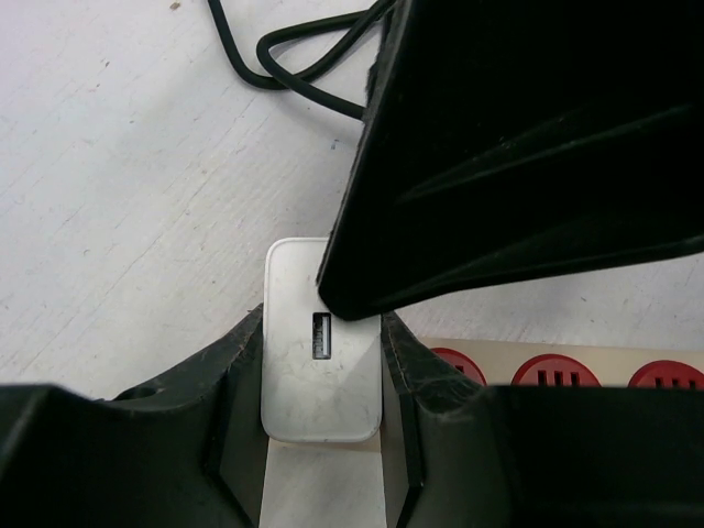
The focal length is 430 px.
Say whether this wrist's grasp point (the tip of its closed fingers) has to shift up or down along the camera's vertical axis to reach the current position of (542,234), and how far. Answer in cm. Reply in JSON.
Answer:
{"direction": "up", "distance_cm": 2.3}

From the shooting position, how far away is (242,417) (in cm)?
9.2

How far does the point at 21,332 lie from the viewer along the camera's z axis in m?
0.210

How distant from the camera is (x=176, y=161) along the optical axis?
23.4 cm

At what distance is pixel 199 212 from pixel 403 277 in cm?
16.1

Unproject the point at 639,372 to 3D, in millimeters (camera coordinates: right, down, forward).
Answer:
(116, 41, 168)

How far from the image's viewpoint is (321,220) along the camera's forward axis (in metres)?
0.222

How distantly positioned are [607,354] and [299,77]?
8.05 inches

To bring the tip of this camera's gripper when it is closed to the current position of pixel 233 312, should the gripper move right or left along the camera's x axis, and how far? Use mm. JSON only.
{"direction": "left", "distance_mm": 48}

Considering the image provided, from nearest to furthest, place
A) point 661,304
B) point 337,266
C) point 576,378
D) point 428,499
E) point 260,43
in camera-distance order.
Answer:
1. point 428,499
2. point 337,266
3. point 576,378
4. point 661,304
5. point 260,43

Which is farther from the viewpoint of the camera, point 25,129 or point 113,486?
point 25,129

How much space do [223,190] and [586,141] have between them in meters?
0.192

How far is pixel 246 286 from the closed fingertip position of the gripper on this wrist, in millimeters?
77

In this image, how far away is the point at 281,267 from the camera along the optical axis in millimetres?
119

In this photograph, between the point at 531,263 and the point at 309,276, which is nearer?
the point at 531,263

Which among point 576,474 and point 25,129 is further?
point 25,129

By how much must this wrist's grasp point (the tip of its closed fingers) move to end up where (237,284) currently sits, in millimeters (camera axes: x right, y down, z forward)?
(-47, -9, 64)

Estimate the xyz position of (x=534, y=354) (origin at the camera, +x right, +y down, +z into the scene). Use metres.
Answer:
(0.083, 0.038, 0.187)

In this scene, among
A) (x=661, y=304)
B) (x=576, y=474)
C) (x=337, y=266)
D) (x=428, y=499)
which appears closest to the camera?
(x=576, y=474)

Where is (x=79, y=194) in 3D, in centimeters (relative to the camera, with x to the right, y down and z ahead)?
(-14.2, -4.0, 23.0)

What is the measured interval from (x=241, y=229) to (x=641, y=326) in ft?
0.656

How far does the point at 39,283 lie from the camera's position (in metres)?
0.217

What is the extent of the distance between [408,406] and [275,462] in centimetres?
14.0

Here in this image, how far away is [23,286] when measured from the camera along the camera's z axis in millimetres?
217

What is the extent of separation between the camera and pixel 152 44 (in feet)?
0.842

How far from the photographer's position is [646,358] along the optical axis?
17.1cm

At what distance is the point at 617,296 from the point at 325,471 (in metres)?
0.160
